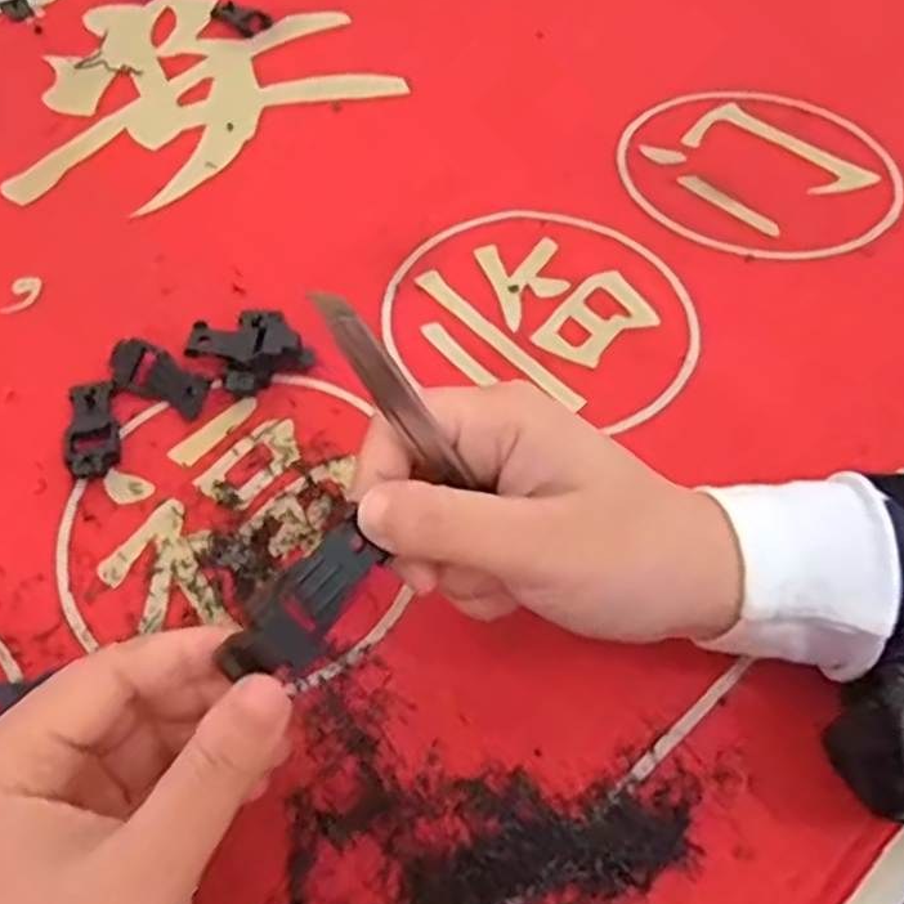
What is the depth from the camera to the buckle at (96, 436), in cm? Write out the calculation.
Opposite edges: (91, 383), (91, 479)
Physical size across the view ≈ 4.0 cm
Apparent size = 479 − 383 = 96 px
Focal length ≈ 860 px
Depth = focal length × physical size ÷ apparent size = 860 × 4.0 ÷ 96 = 35.8 cm
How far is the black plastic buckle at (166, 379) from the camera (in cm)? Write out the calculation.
Opposite edges: (110, 356), (207, 397)
Physical size across the view ≈ 4.6 cm
Apparent size = √((207 − 110)² + (397 − 356)²) = 105 px
Depth = focal length × physical size ÷ apparent size = 860 × 4.6 ÷ 105 = 37.7 cm
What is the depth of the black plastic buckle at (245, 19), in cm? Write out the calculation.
Opposite edges: (211, 11), (269, 28)
Physical size across the view ≈ 4.2 cm
Apparent size = √((269 − 211)² + (28 − 11)²) = 60 px
Depth = focal length × physical size ÷ apparent size = 860 × 4.2 ÷ 60 = 60.2 cm
